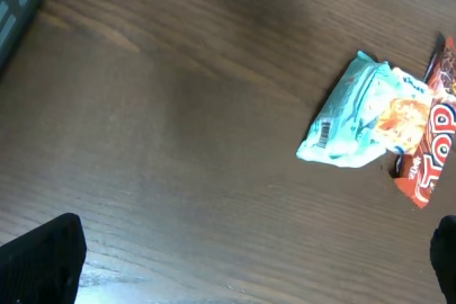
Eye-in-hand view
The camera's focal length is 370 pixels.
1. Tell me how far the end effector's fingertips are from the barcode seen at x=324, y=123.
~0.248 meters.
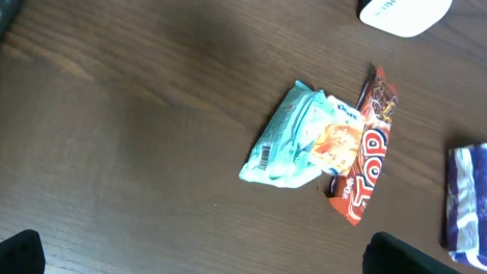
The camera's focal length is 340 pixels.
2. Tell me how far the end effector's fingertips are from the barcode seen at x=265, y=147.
~0.247 meters.
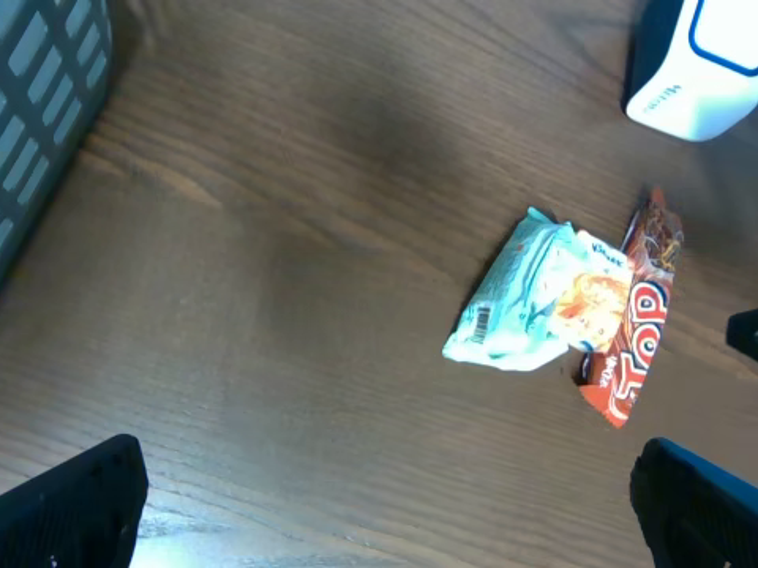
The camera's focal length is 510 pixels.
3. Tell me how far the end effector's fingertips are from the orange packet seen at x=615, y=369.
~0.305 meters.
